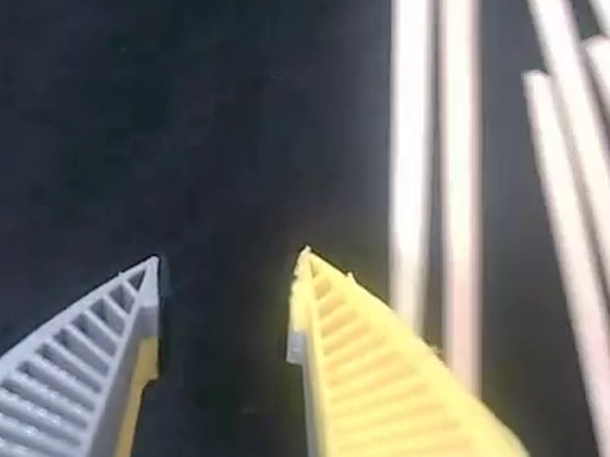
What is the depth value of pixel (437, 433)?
about 3.7in
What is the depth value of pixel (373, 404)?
about 3.9in
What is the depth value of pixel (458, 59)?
about 6.3in
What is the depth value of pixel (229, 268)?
about 6.1in
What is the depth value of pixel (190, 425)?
about 6.0in
